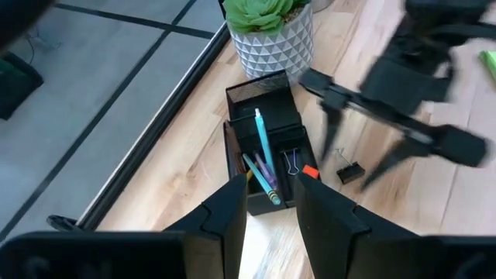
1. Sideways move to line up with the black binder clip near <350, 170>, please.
Probably 12.9 cm to the right.
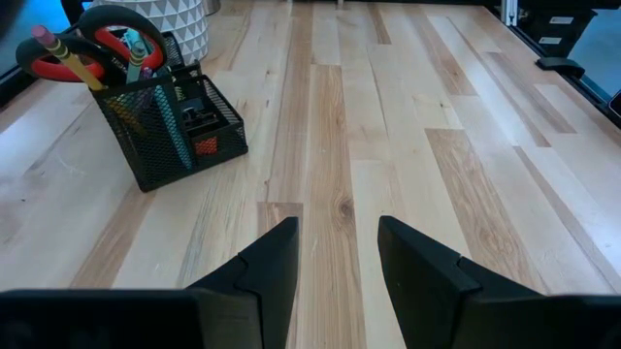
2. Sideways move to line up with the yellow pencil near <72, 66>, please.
Probably 14.5 cm to the left.
